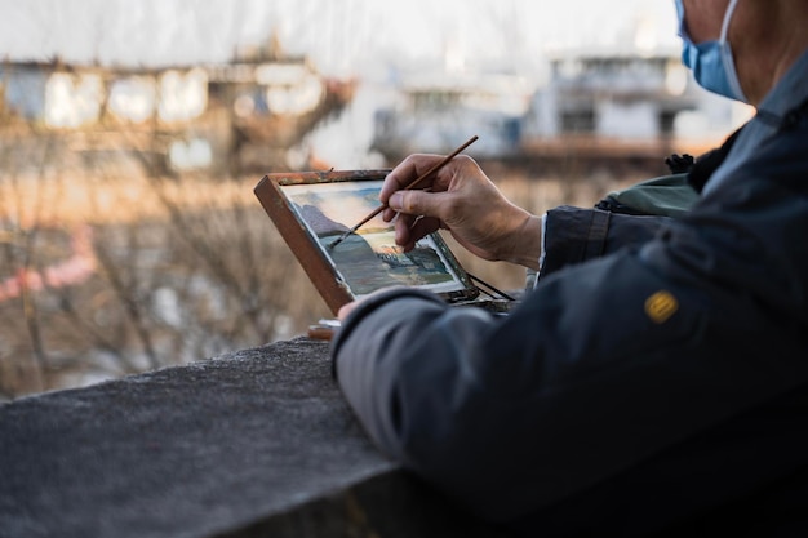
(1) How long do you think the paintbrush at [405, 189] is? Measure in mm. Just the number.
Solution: 173
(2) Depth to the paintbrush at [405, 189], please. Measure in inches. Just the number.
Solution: 59.7
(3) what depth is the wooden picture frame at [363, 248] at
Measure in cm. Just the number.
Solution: 148.5
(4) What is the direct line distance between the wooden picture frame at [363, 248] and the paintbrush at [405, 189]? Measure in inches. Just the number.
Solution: 3.0
